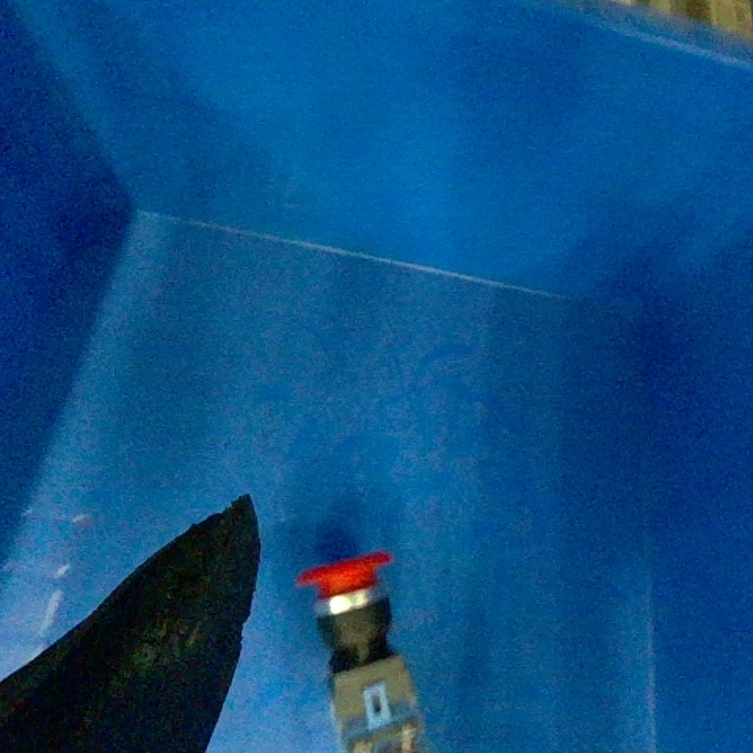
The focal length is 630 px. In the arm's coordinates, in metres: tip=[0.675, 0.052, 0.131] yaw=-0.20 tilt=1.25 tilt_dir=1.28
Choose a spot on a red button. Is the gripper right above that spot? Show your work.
Red button: at (344, 574)
Going straight down, the gripper lands at: (352, 739)
Gap right in the image ≈ -0.011 m
Gap up in the image ≈ 0.054 m
Image right, in the arm's axes = (cos(yaw), sin(yaw)) = (cos(-0.20), sin(-0.20)) = (0.980, -0.199)
Image up, in the arm's axes = (-sin(yaw), cos(yaw)) = (0.199, 0.980)
Move = gap right * image right + gap up * image up = -0.011 * (0.980, -0.199) + 0.054 * (0.199, 0.980) = (0.000, 0.055) m
New position = tip + move = (0.675, 0.052) + (0.000, 0.055) = (0.675, 0.107) m
Length of the move = sqrt(0.000^2 + 0.055^2) = 0.055 m
Lined up (within 0.02 m)? 0.055 >= 0.02, so no
